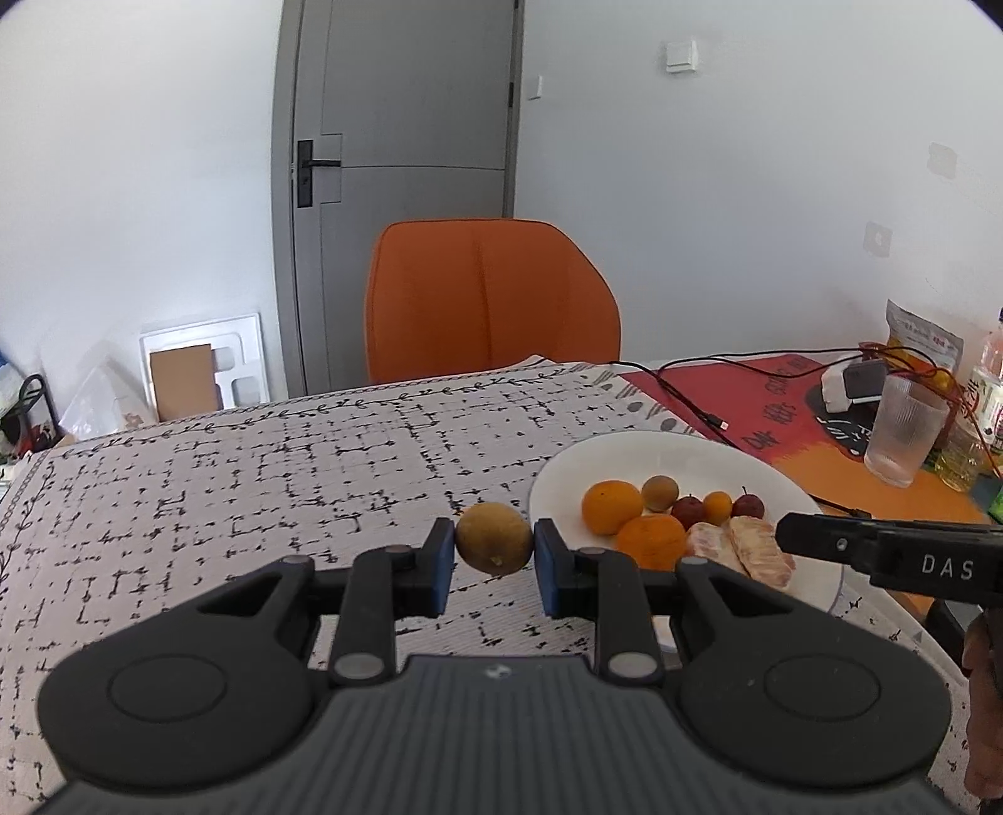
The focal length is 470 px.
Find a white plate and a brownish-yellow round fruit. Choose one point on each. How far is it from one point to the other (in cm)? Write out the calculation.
White plate: at (677, 452), depth ≈ 33.8 cm
Brownish-yellow round fruit: at (492, 537), depth ≈ 13.9 cm
Difference in the image plane ≈ 14.0 cm
Depth difference = 33.8 - 13.9 = 19.9 cm
Distance = √(difference in the image plane² + depth difference²) = √(14.0² + 19.9²) = 24.3 cm
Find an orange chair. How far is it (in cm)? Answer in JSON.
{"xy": [489, 302], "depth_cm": 79.3}
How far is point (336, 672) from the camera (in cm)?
5.7
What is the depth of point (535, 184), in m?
1.493
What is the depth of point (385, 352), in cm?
62.9
